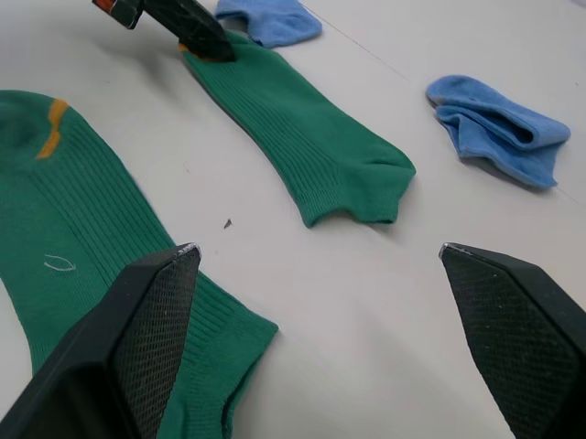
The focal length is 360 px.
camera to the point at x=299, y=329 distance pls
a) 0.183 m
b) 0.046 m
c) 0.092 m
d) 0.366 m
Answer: a) 0.183 m
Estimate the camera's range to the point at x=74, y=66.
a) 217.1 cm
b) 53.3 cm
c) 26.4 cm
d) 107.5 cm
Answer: c) 26.4 cm
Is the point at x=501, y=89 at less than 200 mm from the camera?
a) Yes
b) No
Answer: b) No
